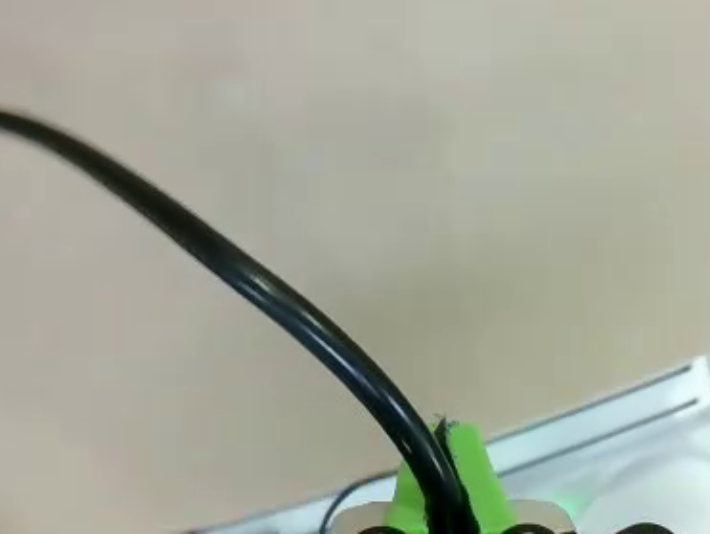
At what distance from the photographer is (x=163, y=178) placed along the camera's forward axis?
0.319 metres

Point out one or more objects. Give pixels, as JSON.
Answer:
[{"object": "thin black cable", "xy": [161, 207]}]

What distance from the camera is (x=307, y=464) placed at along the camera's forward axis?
347mm

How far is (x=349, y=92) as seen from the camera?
1.006 feet

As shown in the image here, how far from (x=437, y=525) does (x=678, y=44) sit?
269mm

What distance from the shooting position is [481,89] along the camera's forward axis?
0.303 m

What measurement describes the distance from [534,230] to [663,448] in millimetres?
301

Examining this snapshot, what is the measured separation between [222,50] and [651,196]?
21.2 centimetres

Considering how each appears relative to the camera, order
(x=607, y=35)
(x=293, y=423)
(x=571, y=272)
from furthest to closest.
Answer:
(x=293, y=423) → (x=571, y=272) → (x=607, y=35)

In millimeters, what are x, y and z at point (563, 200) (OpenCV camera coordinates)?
(96, -31, 312)

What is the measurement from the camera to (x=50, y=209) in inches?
12.76

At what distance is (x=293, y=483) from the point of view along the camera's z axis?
13.76 inches

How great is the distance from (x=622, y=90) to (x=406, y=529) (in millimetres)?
254

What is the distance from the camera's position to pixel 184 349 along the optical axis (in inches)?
13.24

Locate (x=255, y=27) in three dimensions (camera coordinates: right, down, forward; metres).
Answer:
(-0.047, -0.108, 0.302)

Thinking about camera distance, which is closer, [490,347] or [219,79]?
[219,79]

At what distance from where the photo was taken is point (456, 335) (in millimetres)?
329

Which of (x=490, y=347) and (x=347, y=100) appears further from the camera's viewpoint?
(x=490, y=347)
